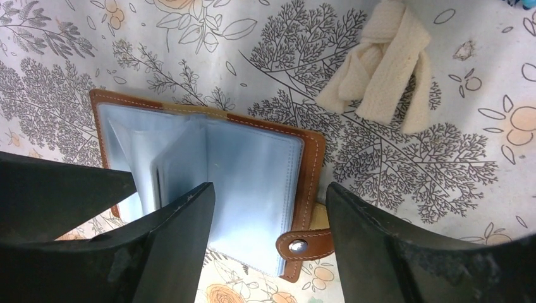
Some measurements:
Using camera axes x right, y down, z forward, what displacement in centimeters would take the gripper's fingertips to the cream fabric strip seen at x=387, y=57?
4.6, -5.6, -4.4

